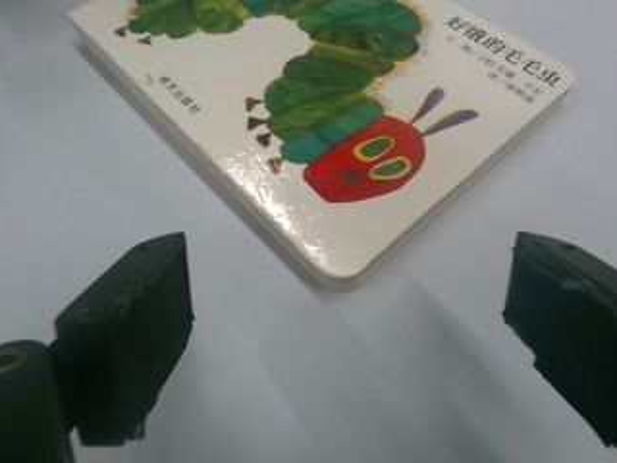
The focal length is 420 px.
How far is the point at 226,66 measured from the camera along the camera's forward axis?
167 mm

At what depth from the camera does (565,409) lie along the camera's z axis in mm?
111

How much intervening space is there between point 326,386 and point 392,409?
19mm

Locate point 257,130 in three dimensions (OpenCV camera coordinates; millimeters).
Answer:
(-18, -36, 150)

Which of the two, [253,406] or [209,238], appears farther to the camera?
[209,238]

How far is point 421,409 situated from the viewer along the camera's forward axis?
0.11m

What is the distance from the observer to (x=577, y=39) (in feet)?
0.60

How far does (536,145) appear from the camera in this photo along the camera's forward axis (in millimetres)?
155

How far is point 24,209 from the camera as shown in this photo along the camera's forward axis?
15.4 centimetres

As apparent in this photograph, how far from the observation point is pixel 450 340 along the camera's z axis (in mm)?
121

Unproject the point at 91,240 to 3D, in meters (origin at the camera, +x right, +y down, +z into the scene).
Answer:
(-0.075, 0.003, 0.145)

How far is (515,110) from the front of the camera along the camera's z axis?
0.15 meters

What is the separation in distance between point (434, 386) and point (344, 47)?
13.1 centimetres

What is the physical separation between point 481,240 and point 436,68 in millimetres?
72

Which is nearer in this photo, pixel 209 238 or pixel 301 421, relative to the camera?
pixel 301 421

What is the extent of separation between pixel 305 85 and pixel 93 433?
13.2cm

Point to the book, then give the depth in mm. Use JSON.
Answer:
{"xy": [328, 107], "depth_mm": 154}

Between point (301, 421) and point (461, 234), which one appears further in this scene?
point (461, 234)
